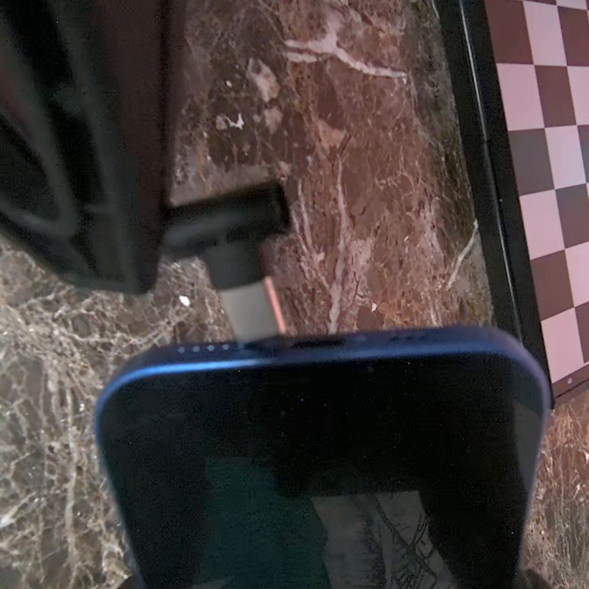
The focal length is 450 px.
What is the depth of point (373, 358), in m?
0.064
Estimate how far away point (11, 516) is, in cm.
14.7
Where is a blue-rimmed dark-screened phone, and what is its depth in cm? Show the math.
Position in the image: (320, 470)
Edge pixels: (124, 528), (523, 523)
Size in pixels = sqrt((523 - 124)**2 + (528 - 523)**2) = 399 px
Actual size ~ 6.7 cm
Depth = focal length * actual size / size in pixels = 450 * 6.7 / 399 = 7.6 cm
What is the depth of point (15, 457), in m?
0.148
